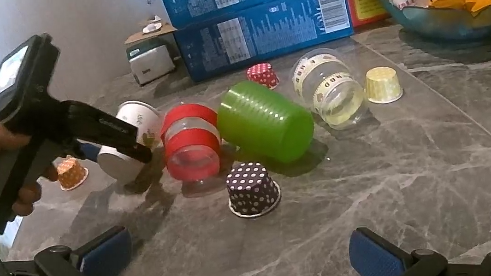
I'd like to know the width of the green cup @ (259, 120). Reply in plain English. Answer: Around 6.3 cm across.
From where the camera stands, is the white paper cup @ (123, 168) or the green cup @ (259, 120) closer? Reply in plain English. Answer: Pretty sure it's the green cup.
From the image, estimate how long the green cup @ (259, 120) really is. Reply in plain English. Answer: I'd guess 9.8 cm.
